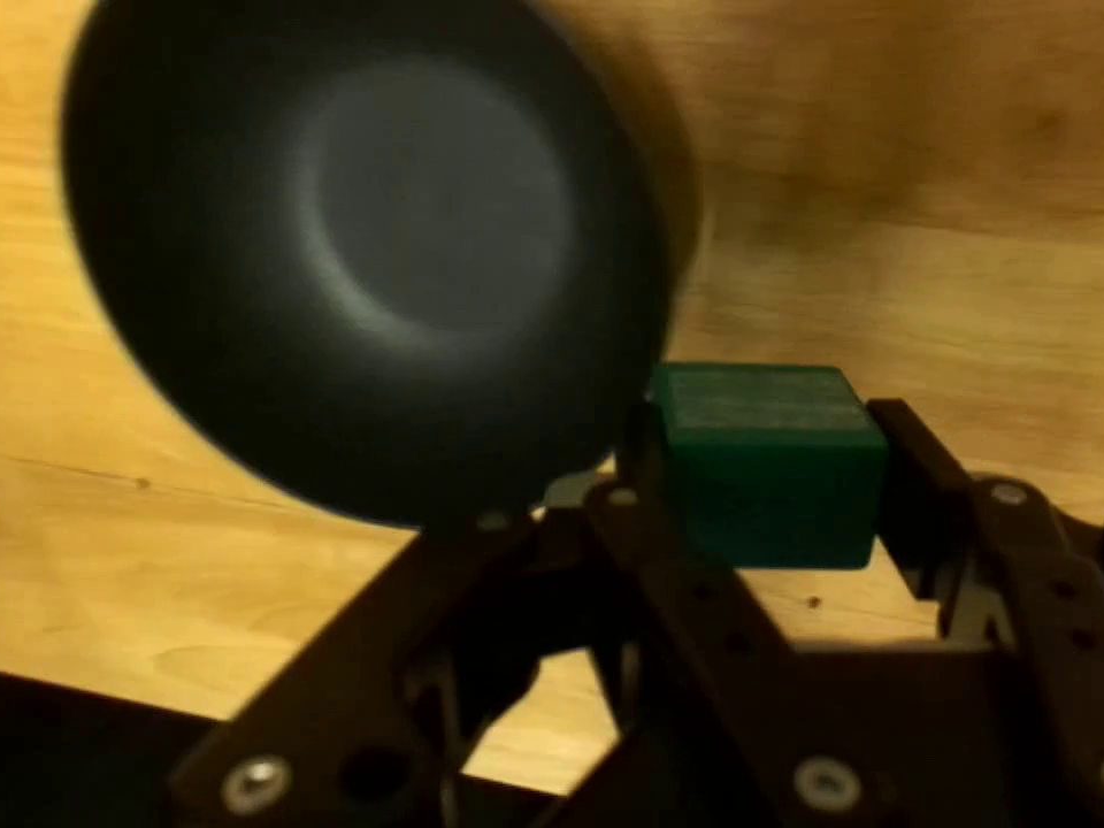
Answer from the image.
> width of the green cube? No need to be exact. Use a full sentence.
The true width of the green cube is 4 cm.
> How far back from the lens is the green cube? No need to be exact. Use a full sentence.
The green cube has a depth from the camera of 14 cm.
